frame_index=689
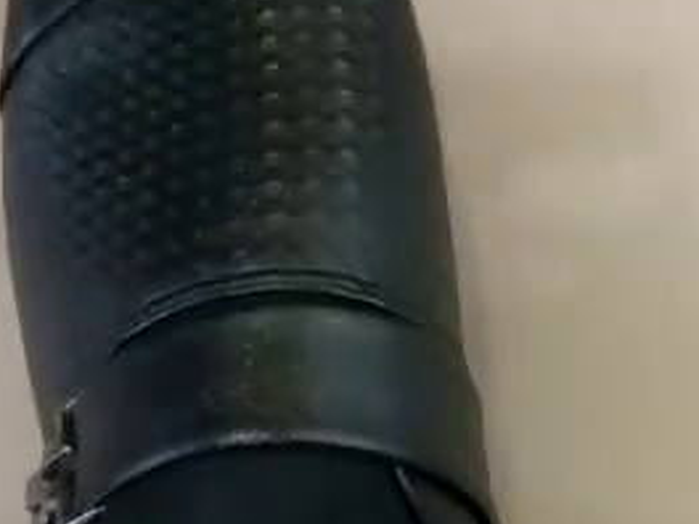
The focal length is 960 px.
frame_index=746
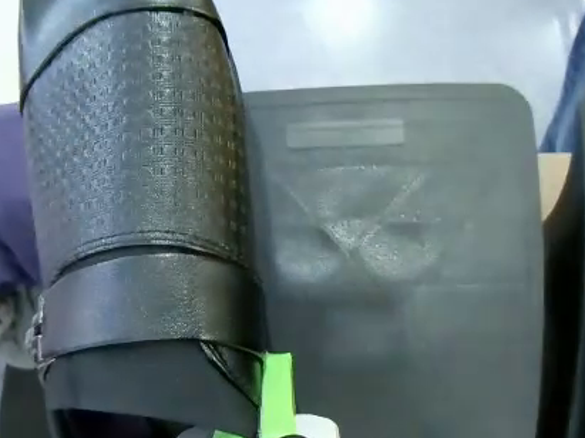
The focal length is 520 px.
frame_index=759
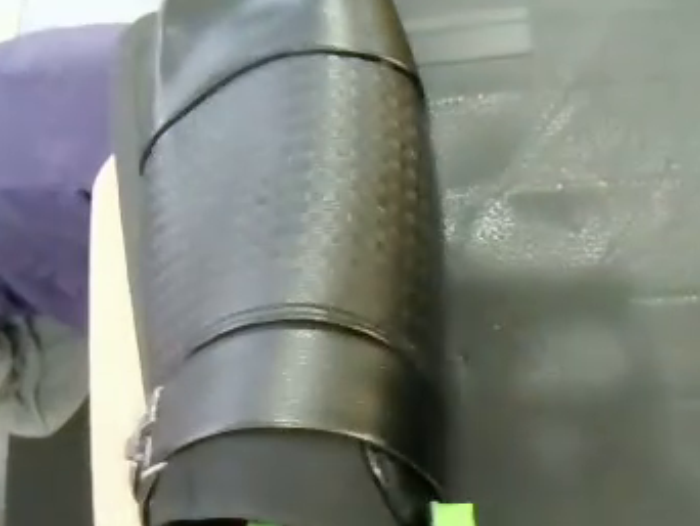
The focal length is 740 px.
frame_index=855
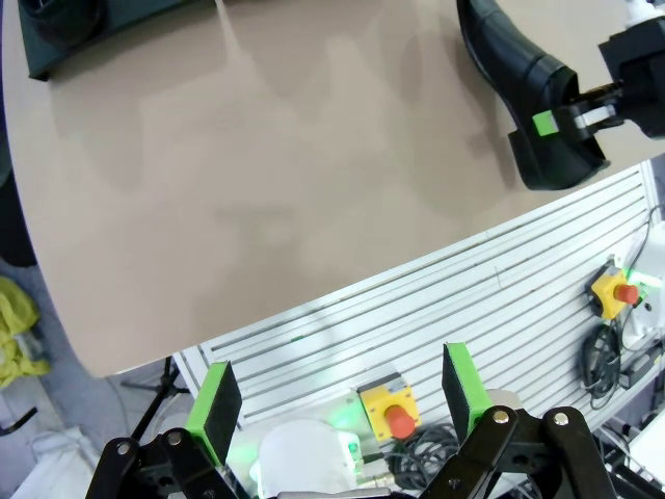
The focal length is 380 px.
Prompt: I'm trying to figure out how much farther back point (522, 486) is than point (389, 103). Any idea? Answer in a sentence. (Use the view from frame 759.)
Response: The depth of point (522, 486) minus the depth of point (389, 103) comes out to 0.047 m.

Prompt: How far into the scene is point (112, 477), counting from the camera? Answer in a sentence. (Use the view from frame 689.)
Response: The photo places point (112, 477) at a depth of 0.134 m.

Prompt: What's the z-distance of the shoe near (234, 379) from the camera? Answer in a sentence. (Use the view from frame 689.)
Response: The shoe near (234, 379) has a depth from the camera of 0.135 m.

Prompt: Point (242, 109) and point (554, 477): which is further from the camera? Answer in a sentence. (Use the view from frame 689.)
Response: Of point (242, 109) and point (554, 477), the more distant from the viewpoint is point (554, 477).

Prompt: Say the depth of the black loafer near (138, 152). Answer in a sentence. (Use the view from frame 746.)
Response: The black loafer near (138, 152) has a depth from the camera of 0.130 m.

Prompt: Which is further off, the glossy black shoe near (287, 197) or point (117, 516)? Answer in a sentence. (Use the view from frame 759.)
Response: Looking at the glossy black shoe near (287, 197) and point (117, 516), the one further back is point (117, 516).

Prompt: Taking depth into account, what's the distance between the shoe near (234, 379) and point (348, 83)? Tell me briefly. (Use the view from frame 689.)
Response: Straight-line distance, the shoe near (234, 379) to point (348, 83): 0.057 m.

